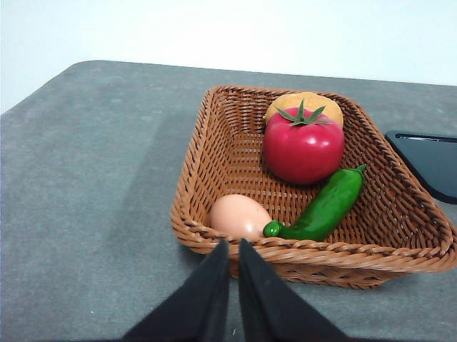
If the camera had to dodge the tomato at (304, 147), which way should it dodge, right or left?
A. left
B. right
A
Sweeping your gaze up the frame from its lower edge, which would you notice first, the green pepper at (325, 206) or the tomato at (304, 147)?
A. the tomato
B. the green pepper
B
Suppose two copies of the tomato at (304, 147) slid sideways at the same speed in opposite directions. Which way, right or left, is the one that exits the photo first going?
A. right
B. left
A
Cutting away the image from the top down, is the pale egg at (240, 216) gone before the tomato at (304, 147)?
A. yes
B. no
B
